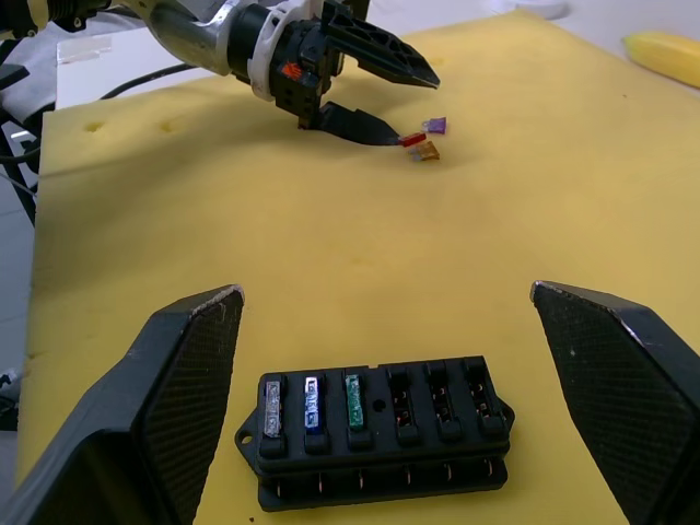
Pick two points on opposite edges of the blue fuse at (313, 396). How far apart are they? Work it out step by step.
Actual span: about 2.1 cm
Edge pixels: (313, 377), (313, 433)
Span in the image = 433 - 377 = 56 px
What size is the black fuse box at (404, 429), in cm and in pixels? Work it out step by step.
Actual span: about 11.3 cm
Edge pixels: (238, 445), (513, 420)
Span in the image = sqrt((513 - 238)^2 + (445 - 420)^2) = 276 px
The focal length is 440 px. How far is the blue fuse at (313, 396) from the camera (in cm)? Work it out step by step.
Depth = focal length * actual span / span in the image = 440 * 2.1 / 56 = 16.5 cm
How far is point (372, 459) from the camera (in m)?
0.157
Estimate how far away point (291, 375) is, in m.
0.177
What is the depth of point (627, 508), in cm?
7.2
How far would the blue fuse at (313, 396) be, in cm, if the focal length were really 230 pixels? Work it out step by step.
Depth = focal length * actual span / span in the image = 230 * 2.1 / 56 = 8.6 cm
